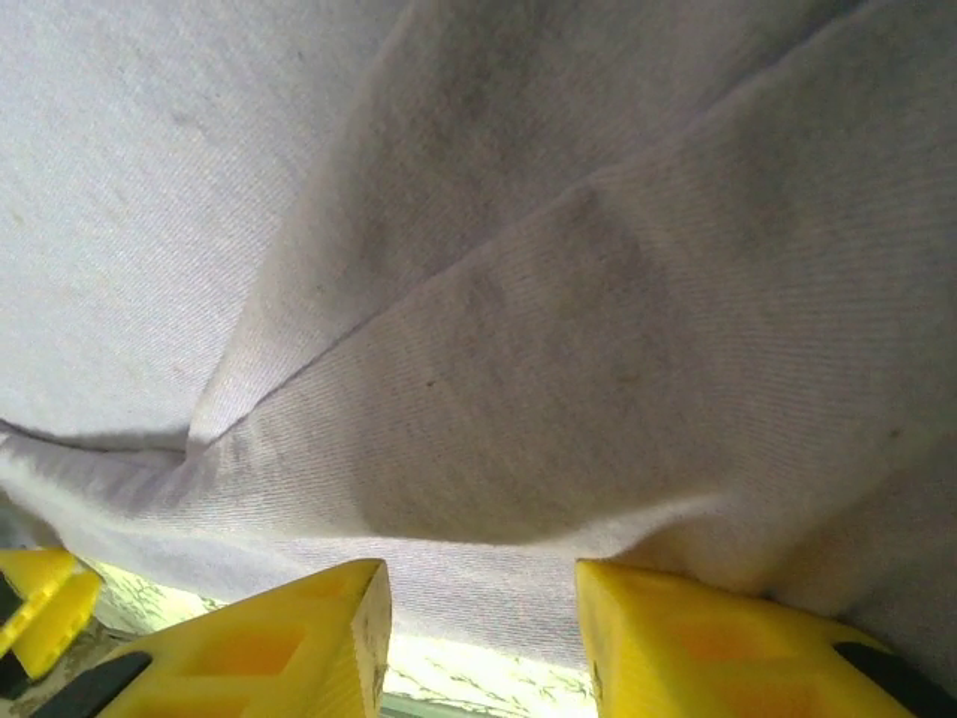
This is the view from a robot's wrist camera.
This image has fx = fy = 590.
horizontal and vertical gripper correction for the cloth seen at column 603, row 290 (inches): 0.5 right, 2.0 up
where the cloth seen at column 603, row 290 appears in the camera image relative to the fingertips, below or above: above
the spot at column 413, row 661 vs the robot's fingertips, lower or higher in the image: lower
